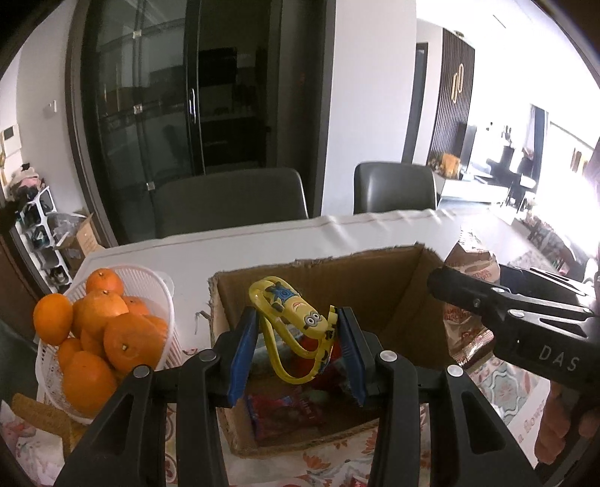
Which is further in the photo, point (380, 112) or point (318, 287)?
point (380, 112)

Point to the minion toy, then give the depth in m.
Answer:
(296,318), 0.104 m

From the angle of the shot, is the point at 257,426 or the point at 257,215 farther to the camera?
the point at 257,215

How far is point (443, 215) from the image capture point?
0.633 m

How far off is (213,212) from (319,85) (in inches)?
41.60

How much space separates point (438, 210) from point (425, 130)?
2359mm

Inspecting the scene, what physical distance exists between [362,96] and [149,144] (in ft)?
4.201

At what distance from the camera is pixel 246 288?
203mm

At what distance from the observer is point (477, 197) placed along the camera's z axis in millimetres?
2388

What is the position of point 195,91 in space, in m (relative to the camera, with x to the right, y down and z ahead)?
(-0.550, -0.884, 0.926)

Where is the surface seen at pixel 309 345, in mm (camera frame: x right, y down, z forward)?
(11, 81, 195)

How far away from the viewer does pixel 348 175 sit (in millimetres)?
1416

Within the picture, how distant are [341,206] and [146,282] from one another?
1422 mm

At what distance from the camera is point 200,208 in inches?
19.29

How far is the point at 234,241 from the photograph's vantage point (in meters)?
0.480

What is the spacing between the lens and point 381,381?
0.218 feet

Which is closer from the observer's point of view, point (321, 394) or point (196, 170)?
point (321, 394)

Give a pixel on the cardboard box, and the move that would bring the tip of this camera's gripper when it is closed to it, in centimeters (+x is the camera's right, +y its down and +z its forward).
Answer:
(338, 277), offset (4.0, -1.2, 9.4)

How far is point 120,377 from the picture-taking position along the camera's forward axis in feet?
0.527
